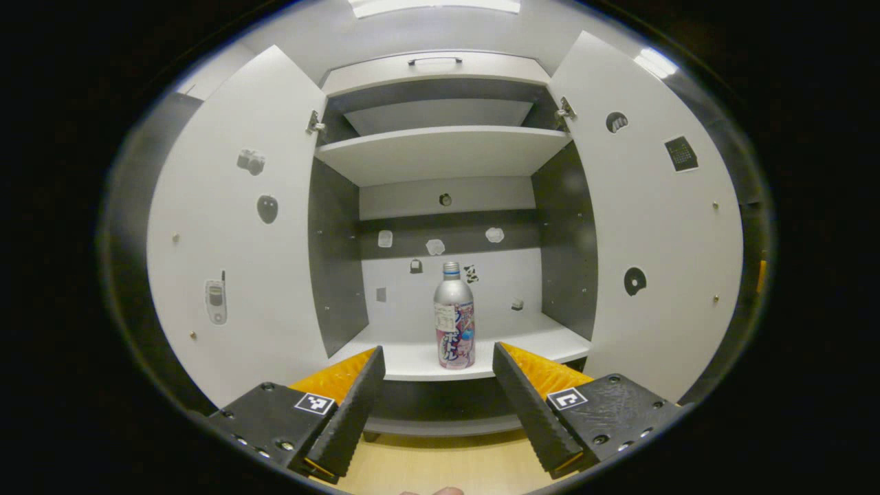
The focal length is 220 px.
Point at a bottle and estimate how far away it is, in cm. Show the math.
Position in the image: (454, 298)
Opposite edges: (435, 316), (474, 314)
Size in the image = √((474 − 435)² + (316 − 314)²) = 39 px
Real size ≈ 5.8 cm
Distance = focal length × real size ÷ size in the image = 220 × 5.8 ÷ 39 = 32.7 cm
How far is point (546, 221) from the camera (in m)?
0.494
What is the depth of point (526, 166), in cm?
47.7
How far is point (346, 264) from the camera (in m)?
0.469
